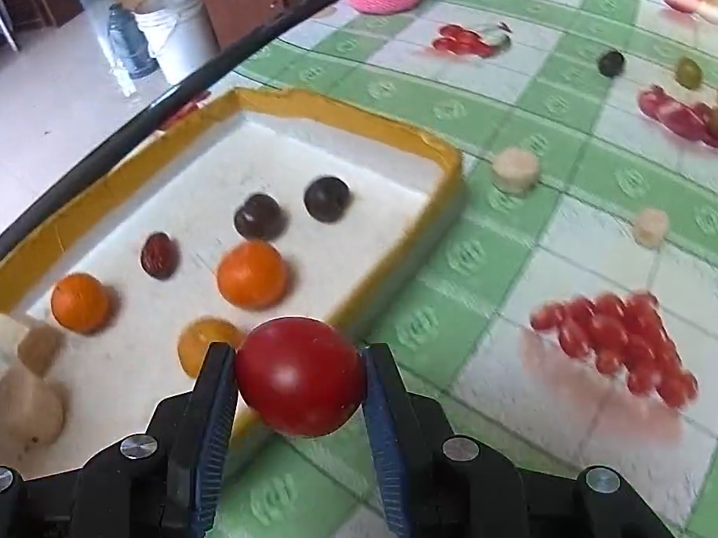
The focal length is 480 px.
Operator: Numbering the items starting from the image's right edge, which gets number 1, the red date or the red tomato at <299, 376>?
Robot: the red tomato
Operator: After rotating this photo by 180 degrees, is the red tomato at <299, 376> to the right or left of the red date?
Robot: left
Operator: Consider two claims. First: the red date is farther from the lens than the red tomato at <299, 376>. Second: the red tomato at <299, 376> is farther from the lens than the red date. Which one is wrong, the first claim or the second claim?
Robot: the second claim
